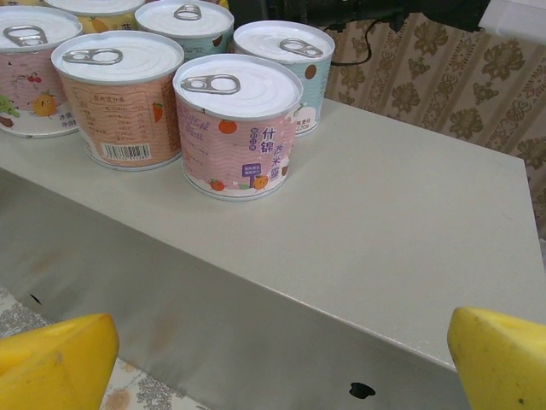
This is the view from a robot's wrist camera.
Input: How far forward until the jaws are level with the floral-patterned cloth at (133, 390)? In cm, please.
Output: 21.5 centimetres or so.
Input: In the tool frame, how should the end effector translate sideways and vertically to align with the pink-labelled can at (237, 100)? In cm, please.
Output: Go 2.3 centimetres left and 4.4 centimetres up.
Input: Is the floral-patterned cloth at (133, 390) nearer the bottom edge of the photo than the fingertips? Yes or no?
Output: Yes.
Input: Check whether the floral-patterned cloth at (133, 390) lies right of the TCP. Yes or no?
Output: No
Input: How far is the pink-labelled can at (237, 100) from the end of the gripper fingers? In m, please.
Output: The pink-labelled can at (237, 100) is 0.131 metres away.
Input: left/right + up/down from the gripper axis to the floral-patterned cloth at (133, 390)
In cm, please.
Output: It's 19.1 centimetres left and 33.9 centimetres down.
